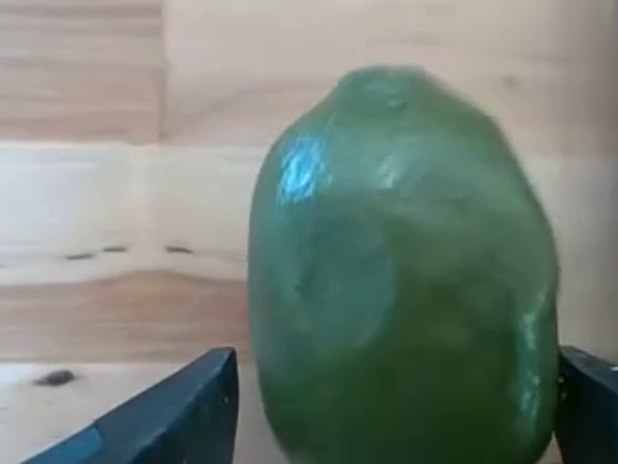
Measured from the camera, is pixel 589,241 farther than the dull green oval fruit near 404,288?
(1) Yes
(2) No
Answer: 1
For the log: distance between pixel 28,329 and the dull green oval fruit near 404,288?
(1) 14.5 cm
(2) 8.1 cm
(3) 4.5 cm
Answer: 2
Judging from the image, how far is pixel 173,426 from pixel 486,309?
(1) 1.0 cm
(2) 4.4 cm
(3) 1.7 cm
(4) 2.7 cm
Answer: 2
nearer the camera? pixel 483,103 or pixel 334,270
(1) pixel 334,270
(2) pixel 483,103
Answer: 1
